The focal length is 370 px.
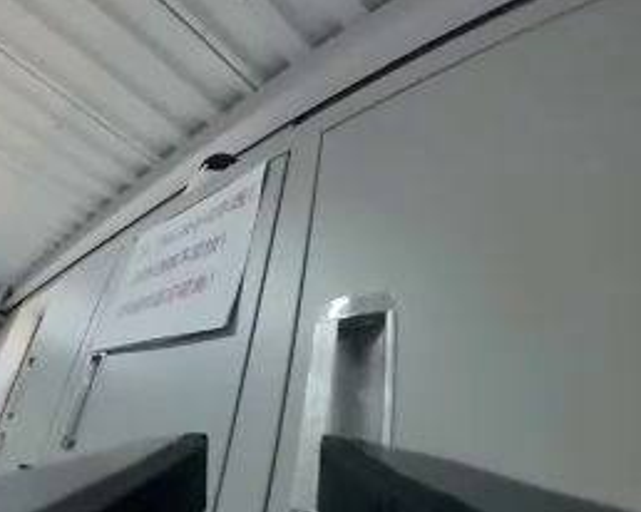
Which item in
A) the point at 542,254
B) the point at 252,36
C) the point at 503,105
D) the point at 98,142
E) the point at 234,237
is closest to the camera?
the point at 542,254

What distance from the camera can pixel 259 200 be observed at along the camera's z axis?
0.927ft

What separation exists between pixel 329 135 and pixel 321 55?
1111 mm

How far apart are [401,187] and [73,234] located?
9.466 ft

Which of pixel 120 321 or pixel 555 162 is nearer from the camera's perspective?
pixel 555 162

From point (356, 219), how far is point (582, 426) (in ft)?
0.47

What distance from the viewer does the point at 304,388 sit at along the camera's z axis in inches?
6.62

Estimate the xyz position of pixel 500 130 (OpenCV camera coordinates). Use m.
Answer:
(0.090, -0.061, 0.177)

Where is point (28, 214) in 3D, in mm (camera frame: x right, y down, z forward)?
(-2138, -311, 2257)

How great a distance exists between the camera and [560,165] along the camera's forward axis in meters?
0.15

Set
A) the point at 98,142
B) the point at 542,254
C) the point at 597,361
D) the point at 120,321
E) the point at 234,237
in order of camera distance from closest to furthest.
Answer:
the point at 597,361 → the point at 542,254 → the point at 234,237 → the point at 120,321 → the point at 98,142

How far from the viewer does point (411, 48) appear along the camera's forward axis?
1.06 meters

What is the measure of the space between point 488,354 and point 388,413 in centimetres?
4.3

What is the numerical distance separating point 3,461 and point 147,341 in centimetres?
36.5

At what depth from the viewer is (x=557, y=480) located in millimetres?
95

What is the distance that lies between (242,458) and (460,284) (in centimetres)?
12.7

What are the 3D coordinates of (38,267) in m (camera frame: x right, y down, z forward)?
(-2.561, 0.105, 2.845)

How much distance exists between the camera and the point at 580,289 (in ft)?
0.40

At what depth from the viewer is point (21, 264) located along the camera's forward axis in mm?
2943

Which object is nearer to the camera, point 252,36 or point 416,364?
point 416,364

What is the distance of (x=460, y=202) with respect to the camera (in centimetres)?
17.1

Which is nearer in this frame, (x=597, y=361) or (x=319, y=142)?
(x=597, y=361)

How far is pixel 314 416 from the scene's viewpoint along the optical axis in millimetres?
156
